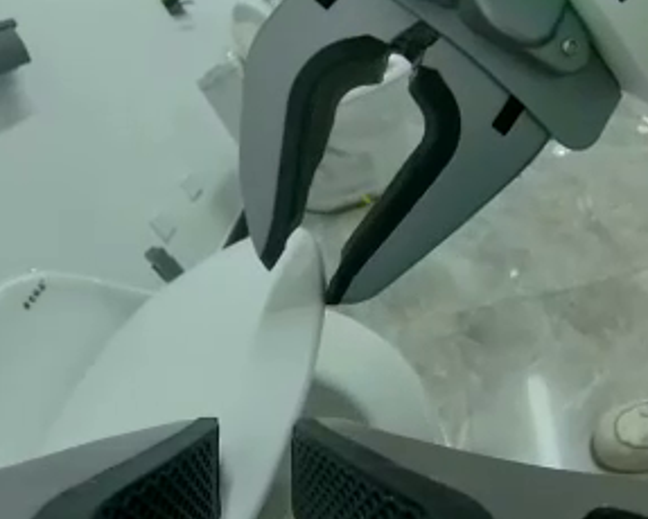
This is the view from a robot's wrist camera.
Out of the point at (x=12, y=418) and the point at (x=493, y=84), which one is the farther away?
Answer:
point at (x=12, y=418)
What's the distance from my viewpoint to the point at (x=170, y=201) in centimeters? Number only.
Answer:
109.4
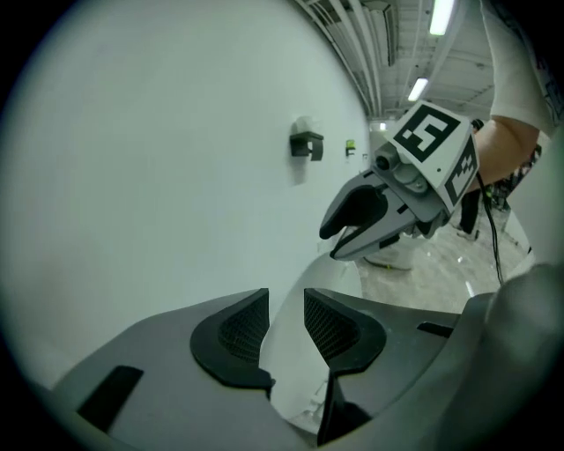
Out of the point at (x=256, y=306) and the point at (x=189, y=173), which one is the farther away?
Answer:
point at (x=189, y=173)
What's the distance from my viewpoint to the point at (x=315, y=251) in centimeters? Number only.
Answer:
97.1
